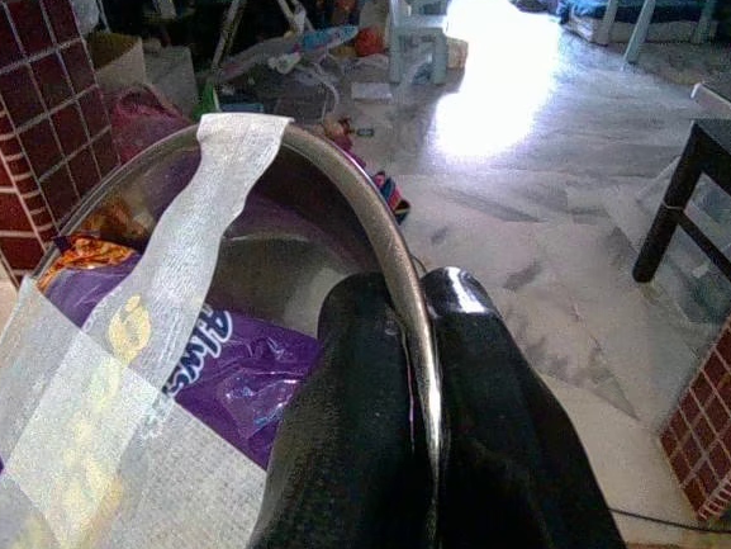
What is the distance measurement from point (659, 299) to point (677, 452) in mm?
459

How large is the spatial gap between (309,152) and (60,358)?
8.2 centimetres

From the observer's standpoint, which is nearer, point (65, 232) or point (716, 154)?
point (65, 232)

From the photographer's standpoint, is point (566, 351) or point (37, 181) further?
point (566, 351)

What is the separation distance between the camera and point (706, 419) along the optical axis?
82.8cm

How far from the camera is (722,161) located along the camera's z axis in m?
0.998

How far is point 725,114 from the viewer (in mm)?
1253

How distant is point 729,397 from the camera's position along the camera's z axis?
30.62 inches

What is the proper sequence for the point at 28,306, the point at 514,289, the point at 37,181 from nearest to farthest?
the point at 28,306, the point at 37,181, the point at 514,289

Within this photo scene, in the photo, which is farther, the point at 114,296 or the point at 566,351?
the point at 566,351

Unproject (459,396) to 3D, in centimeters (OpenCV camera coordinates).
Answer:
(1.2, 1.5, 6.5)

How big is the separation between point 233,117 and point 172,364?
0.189 feet

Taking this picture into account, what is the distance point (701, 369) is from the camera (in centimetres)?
84.2

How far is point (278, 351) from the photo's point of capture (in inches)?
4.55

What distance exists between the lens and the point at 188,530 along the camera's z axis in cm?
9.5

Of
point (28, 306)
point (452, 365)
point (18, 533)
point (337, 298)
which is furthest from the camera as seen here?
point (28, 306)

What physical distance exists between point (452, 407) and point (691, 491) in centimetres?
102.0

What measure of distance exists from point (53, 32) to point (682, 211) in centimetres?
120.0

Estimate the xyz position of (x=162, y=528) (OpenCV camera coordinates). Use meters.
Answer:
(-0.038, 0.047, 0.097)

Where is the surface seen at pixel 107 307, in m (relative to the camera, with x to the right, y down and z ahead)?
(-0.062, 0.008, 0.125)

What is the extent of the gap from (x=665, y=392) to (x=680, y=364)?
9.6 centimetres

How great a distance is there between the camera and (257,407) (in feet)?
0.344

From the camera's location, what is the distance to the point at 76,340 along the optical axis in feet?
0.419
